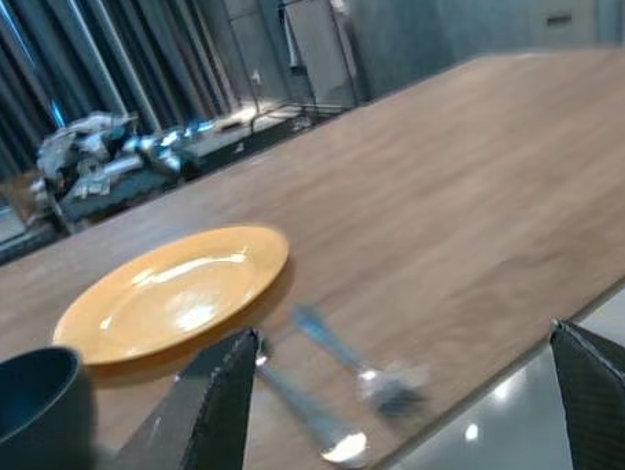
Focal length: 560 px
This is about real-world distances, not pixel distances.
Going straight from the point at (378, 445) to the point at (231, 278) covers 231mm.
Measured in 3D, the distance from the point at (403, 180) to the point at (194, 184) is 351mm.
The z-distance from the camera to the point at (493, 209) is 437mm.
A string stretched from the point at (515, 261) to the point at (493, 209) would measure 86mm.
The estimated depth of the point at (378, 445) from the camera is 253mm.
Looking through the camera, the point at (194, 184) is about 801mm away.
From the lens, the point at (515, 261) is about 361mm away.
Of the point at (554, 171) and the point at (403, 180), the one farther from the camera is the point at (403, 180).
